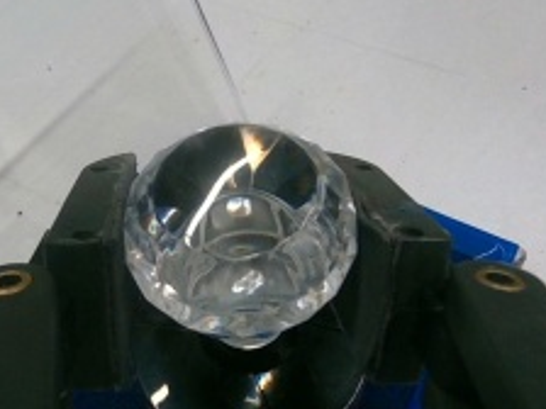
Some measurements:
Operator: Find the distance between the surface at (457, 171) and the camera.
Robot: 0.180 m
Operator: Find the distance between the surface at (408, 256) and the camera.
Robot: 0.082 m
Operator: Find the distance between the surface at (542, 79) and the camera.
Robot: 0.207 m
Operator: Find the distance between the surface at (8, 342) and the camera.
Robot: 0.059 m
